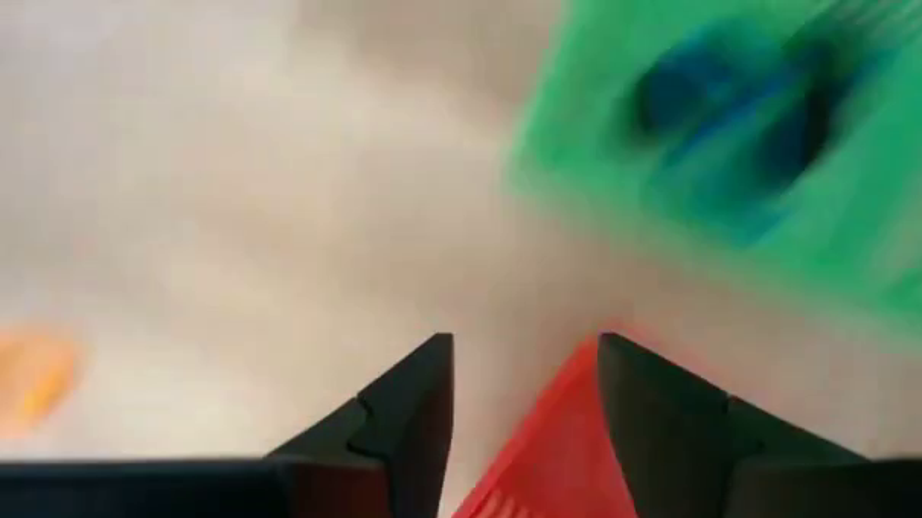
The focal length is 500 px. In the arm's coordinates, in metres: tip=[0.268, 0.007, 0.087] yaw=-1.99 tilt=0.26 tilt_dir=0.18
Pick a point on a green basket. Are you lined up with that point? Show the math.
Green basket: at (869, 246)
Going straight down, the gripper lands at: (547, 282)
Gap right in the image ≈ 0.123 m
Gap up in the image ≈ 0.018 m
Image right, in the arm's axes = (cos(yaw), sin(yaw)) = (cos(-1.99), sin(-1.99)) = (-0.407, -0.913)
Image up, in the arm's axes = (-sin(yaw), cos(yaw)) = (0.913, -0.407)
Move = gap right × image right + gap up × image up = 0.123 × (-0.407, -0.913) + 0.018 × (0.913, -0.407) = (-0.034, -0.120) m
Goal = tip + move = (0.268, 0.007) + (-0.034, -0.120) = (0.234, -0.113) m
Distance to move = √((-0.034)² + (-0.120)²) = 0.125 m
Lined up (within 0.02 m)? 0.125 ≥ 0.02, so no
